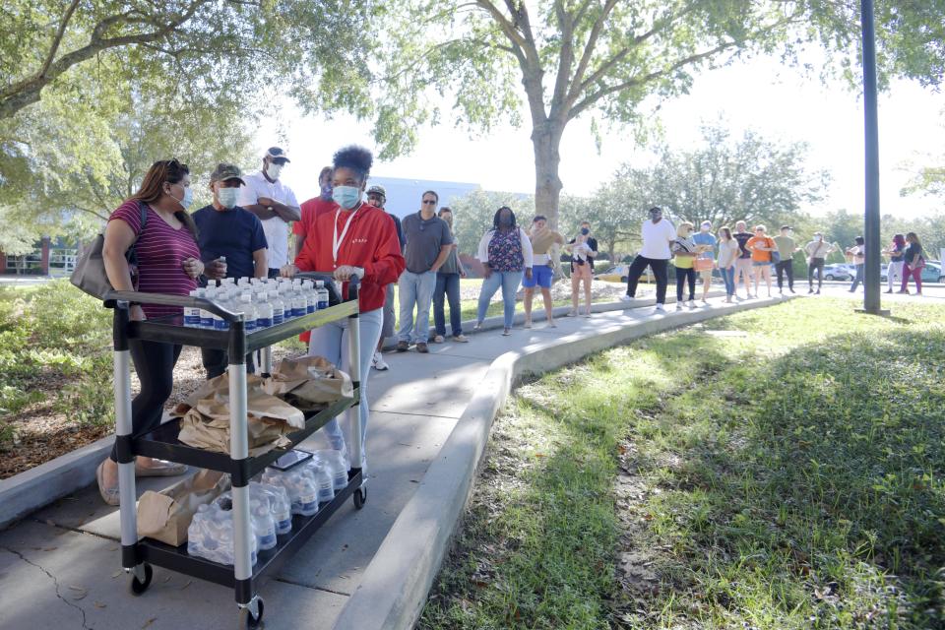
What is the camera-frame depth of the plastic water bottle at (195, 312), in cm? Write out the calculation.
Opposite edges: (197, 287), (197, 327)
Real size parallel to the image plane ≈ 17.1 cm
Size in pixels = 327 - 287 = 40 px
Focal length ≈ 590 px
Distance from the camera = focal length × real size / size in pixels = 590 × 17.1 / 40 = 252.2 cm
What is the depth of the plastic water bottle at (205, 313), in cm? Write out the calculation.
Opposite edges: (209, 284), (207, 324)
Real size parallel to the image plane ≈ 17.1 cm
Size in pixels = √((209 - 207)² + (324 - 284)²) = 40 px
Distance from the camera = focal length × real size / size in pixels = 590 × 17.1 / 40 = 252.2 cm
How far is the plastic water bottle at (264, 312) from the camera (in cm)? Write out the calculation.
Opposite edges: (262, 291), (265, 327)
Real size parallel to the image plane ≈ 15.8 cm
Size in pixels = √((265 - 262)² + (327 - 291)²) = 36 px
Distance from the camera = focal length × real size / size in pixels = 590 × 15.8 / 36 = 258.9 cm
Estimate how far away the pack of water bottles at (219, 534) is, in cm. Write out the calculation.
Opposite edges: (226, 493), (226, 565)
Real size parallel to the image plane ≈ 30.1 cm
Size in pixels = 565 - 493 = 72 px
Distance from the camera = focal length × real size / size in pixels = 590 × 30.1 / 72 = 246.7 cm
